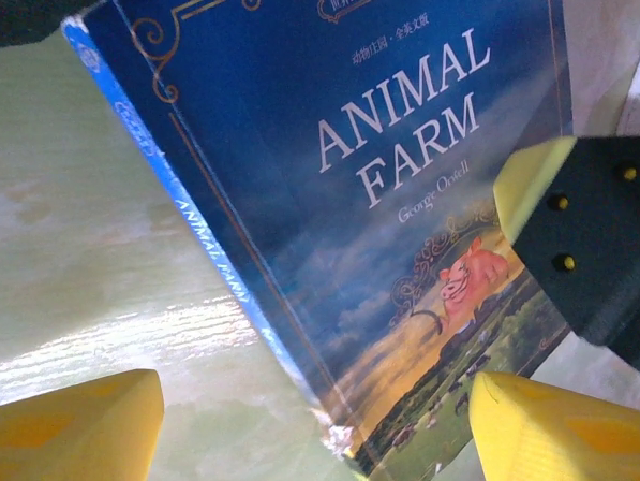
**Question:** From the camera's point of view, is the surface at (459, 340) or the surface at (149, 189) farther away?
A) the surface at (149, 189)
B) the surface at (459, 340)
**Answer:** B

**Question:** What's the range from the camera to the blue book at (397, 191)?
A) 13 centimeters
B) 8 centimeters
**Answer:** A

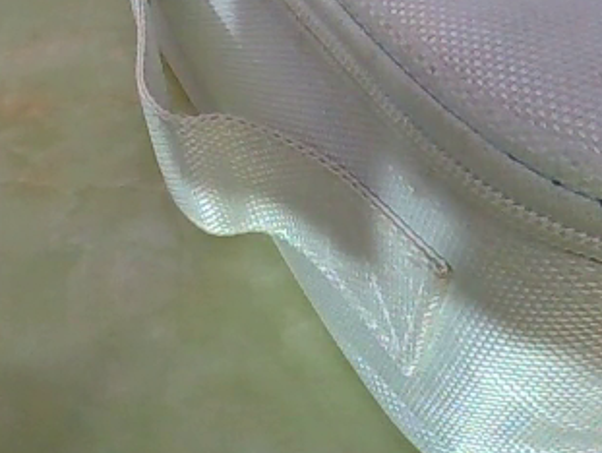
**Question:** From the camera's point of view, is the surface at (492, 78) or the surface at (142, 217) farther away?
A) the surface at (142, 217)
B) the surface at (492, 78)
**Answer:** A

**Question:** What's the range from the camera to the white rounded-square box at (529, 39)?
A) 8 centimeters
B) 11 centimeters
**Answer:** B

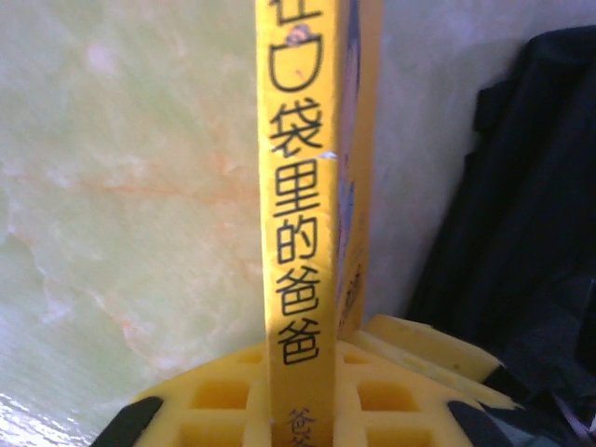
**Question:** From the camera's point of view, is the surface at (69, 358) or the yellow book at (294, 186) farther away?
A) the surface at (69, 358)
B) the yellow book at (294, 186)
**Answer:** A

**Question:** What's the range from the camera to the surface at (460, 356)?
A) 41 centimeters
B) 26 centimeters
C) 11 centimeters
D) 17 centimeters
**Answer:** D

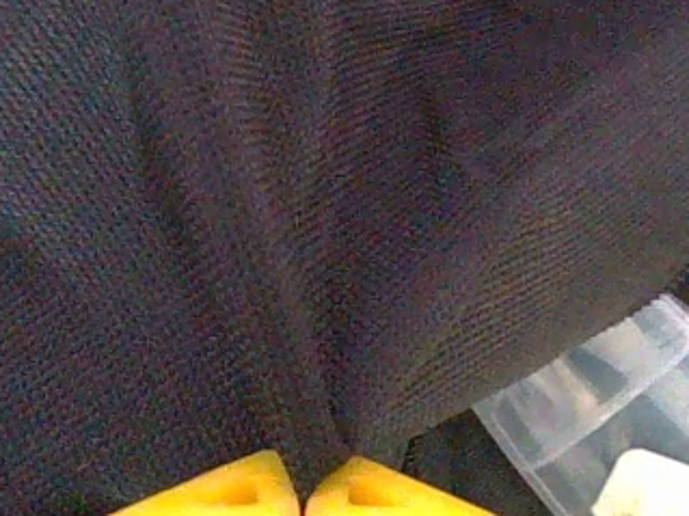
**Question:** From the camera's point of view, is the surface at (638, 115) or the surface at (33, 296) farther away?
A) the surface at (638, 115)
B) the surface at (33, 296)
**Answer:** A

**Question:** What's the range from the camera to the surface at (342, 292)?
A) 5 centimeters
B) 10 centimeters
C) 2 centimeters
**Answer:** B

